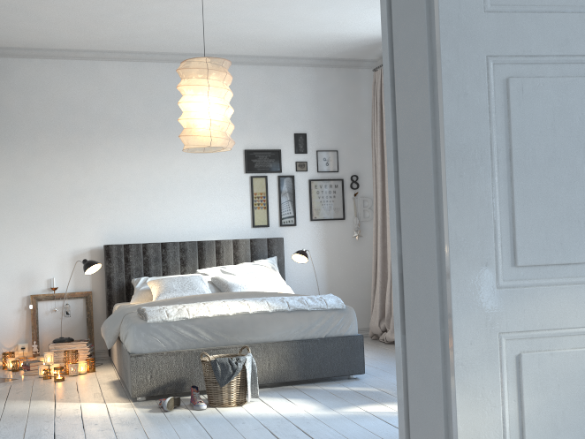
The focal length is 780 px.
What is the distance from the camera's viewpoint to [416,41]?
2138mm

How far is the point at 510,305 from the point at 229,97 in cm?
303

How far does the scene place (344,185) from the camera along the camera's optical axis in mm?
7955

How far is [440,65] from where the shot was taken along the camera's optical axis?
200 centimetres

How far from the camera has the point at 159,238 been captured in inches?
292

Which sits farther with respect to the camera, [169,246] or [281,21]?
[169,246]

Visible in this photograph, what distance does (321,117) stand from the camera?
26.0 feet

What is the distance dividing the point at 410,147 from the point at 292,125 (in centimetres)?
568

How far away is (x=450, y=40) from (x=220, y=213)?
5696 mm

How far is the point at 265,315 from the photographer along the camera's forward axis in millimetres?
5433

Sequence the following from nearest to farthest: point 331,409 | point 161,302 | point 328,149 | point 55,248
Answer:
point 331,409 → point 161,302 → point 55,248 → point 328,149

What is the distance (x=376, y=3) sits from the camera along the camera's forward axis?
6066 millimetres

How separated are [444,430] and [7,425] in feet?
11.2

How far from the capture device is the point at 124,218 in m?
7.32

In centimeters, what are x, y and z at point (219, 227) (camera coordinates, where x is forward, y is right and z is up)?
(758, -70, -8)

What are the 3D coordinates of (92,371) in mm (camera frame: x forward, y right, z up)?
(6502, -1648, -1254)

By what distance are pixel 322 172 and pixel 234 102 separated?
3.67ft

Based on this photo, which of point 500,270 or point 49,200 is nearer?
point 500,270

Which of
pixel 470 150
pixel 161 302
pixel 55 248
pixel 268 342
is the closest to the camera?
pixel 470 150

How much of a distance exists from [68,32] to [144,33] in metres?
0.61

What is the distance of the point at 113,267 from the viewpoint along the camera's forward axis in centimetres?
712

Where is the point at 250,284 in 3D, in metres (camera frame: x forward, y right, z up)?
(6.82, -0.36, -0.57)

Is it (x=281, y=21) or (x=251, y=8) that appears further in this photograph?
(x=281, y=21)
